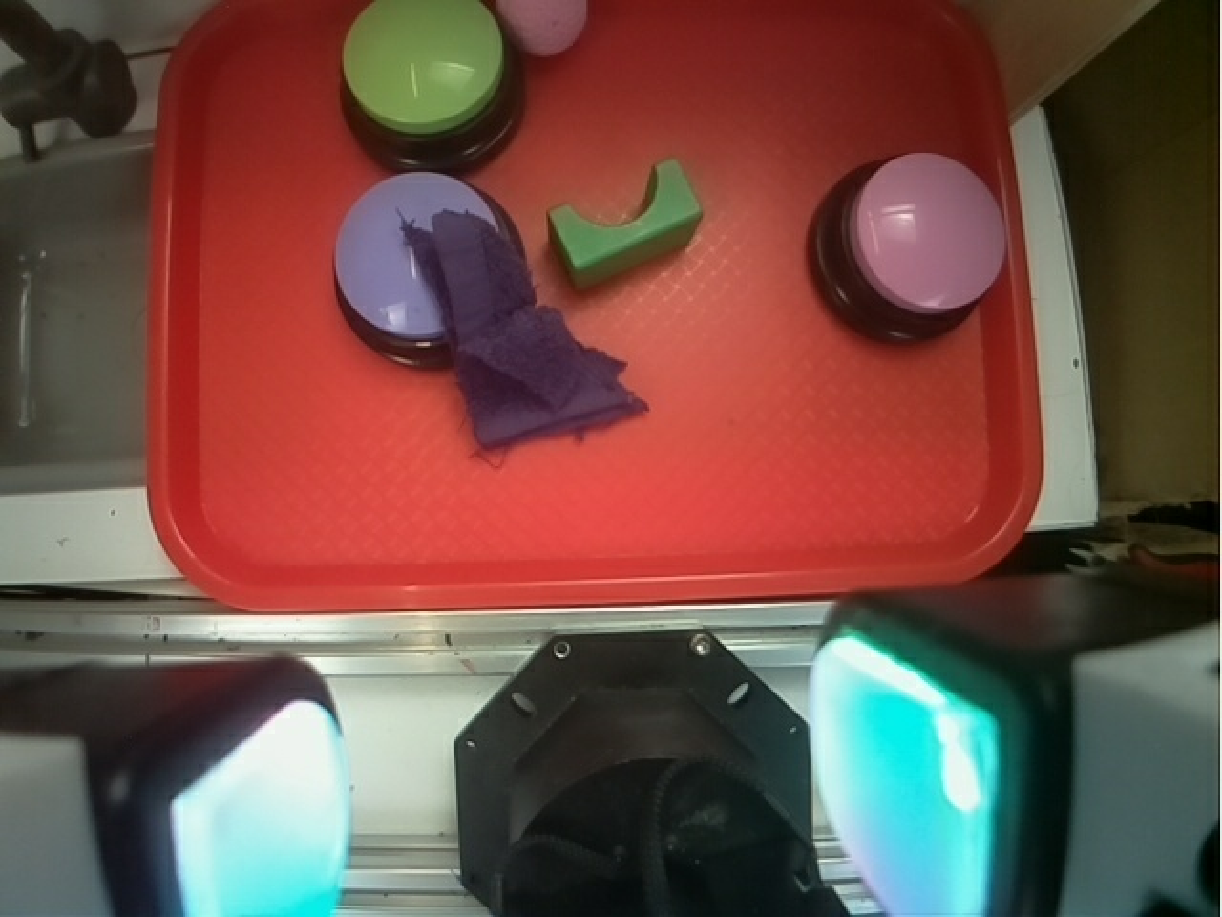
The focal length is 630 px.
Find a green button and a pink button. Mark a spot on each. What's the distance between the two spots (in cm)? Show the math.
Green button: at (422, 58), depth ≈ 26.8 cm
Pink button: at (927, 237), depth ≈ 26.4 cm
Gap across the image ≈ 23.4 cm
Depth gap = 26.8 - 26.4 = 0.4 cm
Distance = sqrt(gap across the image^2 + depth gap^2) = sqrt(23.4^2 + 0.4^2) = 23.4 cm
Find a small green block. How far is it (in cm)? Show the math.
Location: (596, 253)
Edges: (558, 253), (693, 196)
Size in pixels = sqrt((693 - 558)^2 + (253 - 196)^2) = 147 px
True size ≈ 6.4 cm
Distance from the camera = focal length * true size / size in pixels = 630 * 6.4 / 147 = 27.4 cm
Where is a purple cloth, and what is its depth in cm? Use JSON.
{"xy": [531, 383], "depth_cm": 26.4}
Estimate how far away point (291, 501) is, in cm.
28.8
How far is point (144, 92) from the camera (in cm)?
29.5
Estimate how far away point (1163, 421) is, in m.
0.275
